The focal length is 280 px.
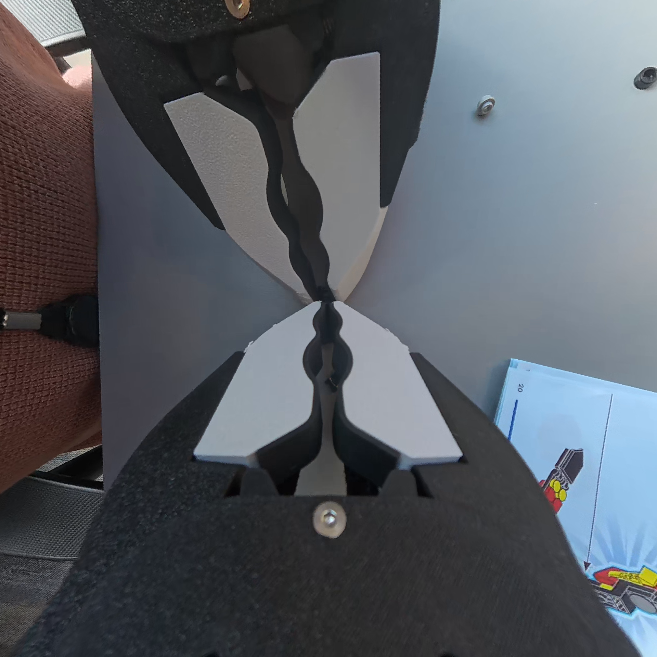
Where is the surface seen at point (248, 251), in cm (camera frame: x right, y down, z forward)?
(-3.3, -3.2, 11.6)

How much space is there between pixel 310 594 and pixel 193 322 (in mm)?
152

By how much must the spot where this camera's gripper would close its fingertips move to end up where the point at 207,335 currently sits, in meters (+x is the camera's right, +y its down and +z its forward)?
(-0.071, 0.014, 0.020)

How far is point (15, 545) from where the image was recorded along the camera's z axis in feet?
1.02

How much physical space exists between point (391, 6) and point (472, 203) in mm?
95

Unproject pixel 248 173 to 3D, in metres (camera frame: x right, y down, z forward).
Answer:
(-0.027, -0.053, 0.094)

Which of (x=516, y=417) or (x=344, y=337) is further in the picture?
(x=516, y=417)

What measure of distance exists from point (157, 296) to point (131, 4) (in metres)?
0.13

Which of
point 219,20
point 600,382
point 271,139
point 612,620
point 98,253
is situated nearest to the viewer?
point 612,620

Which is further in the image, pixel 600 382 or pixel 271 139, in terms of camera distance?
pixel 600 382

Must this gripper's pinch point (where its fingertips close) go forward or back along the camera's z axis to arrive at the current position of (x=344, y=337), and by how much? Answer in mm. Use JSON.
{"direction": "back", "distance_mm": 41}

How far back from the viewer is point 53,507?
30.3 cm

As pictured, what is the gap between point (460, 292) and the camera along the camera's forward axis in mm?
142

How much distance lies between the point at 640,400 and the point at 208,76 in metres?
0.21

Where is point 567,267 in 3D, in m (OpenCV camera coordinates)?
(0.116, -0.030, 0.134)

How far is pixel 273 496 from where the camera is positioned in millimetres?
52

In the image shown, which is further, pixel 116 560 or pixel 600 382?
pixel 600 382

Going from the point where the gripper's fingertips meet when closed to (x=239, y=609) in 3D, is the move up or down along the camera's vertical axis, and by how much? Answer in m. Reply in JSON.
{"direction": "down", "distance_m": 0.051}

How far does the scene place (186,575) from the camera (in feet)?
0.14

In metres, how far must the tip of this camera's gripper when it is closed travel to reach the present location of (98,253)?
0.15

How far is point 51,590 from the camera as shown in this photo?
3.452 feet

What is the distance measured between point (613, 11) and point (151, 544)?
258 millimetres

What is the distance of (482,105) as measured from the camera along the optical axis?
133 millimetres

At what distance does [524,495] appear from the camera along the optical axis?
0.06 metres

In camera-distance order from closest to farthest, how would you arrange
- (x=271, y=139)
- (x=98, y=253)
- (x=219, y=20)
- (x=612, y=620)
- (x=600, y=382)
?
1. (x=612, y=620)
2. (x=219, y=20)
3. (x=271, y=139)
4. (x=600, y=382)
5. (x=98, y=253)

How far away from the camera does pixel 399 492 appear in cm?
5.7

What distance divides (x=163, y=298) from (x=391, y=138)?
0.495 feet
